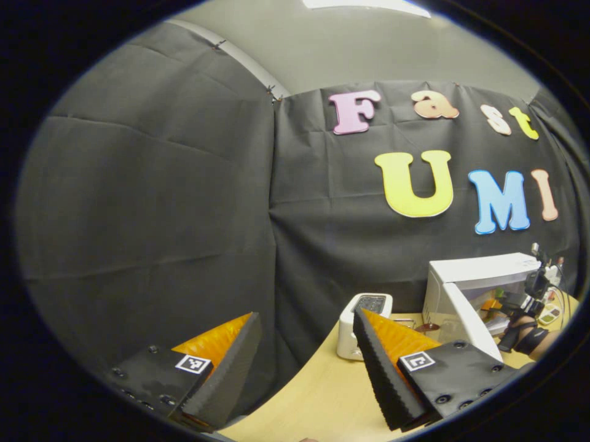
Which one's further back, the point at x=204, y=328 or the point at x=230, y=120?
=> the point at x=230, y=120
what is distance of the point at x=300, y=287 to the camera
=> 885 millimeters
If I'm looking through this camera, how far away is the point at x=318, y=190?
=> 877 millimeters
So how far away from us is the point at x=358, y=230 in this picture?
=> 782 millimeters
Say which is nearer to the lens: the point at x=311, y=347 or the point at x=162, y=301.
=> the point at x=162, y=301
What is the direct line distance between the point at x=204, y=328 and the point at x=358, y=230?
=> 729 millimeters
